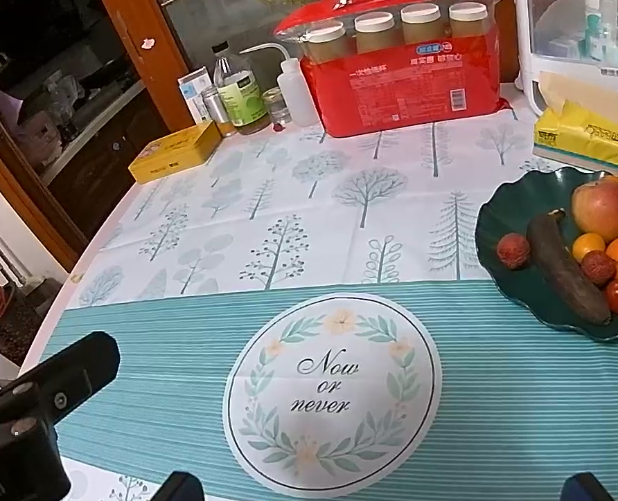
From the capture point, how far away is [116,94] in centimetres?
182.3

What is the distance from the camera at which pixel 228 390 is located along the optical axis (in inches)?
15.42

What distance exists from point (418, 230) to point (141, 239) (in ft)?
1.498

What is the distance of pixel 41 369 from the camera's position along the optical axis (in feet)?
0.364

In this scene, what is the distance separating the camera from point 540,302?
1.074ft

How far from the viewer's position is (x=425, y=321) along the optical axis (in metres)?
0.372

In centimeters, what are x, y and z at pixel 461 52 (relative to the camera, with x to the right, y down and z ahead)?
(20.1, -30.0, 54.0)

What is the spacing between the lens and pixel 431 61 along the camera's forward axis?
1.833 ft

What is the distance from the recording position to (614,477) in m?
0.211

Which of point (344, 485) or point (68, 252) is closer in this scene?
point (344, 485)

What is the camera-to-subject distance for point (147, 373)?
0.450 meters

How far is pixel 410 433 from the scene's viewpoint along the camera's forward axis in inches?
11.77

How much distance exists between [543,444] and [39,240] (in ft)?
5.344

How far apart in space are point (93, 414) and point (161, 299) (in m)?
0.172

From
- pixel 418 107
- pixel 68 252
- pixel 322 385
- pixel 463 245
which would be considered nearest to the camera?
pixel 322 385

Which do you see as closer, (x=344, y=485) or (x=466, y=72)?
(x=344, y=485)

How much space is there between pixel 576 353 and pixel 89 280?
27.77 inches

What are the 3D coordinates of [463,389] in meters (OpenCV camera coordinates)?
(0.124, 0.110, 0.310)

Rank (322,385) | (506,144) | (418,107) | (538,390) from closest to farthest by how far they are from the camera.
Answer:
(538,390)
(322,385)
(506,144)
(418,107)

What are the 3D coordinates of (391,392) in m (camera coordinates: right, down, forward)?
(0.067, 0.117, 0.331)

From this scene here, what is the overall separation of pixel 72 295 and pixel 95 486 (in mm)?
381

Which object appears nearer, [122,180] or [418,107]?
[418,107]

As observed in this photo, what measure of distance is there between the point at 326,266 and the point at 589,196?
0.940 feet
